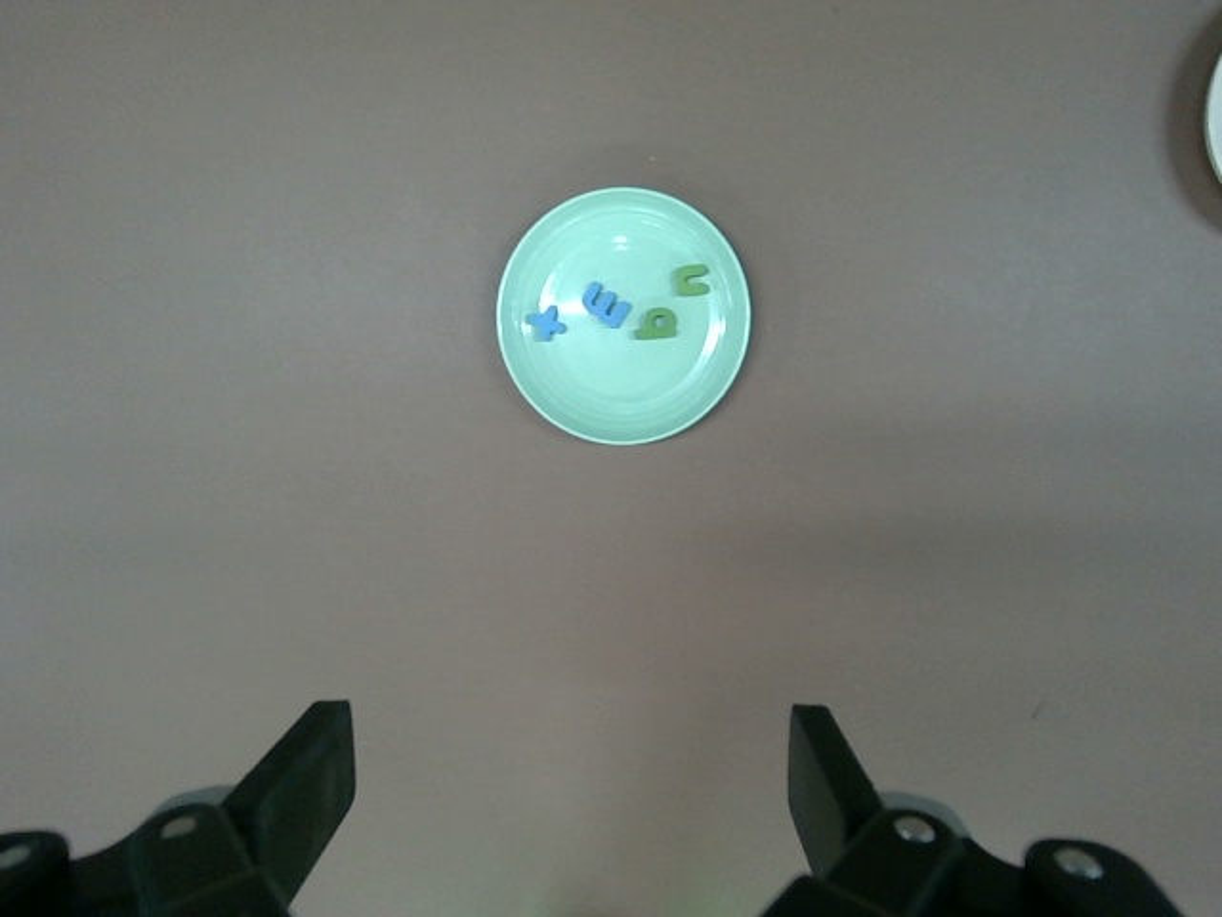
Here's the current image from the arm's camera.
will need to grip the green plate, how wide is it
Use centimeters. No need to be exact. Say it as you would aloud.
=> Twenty centimetres
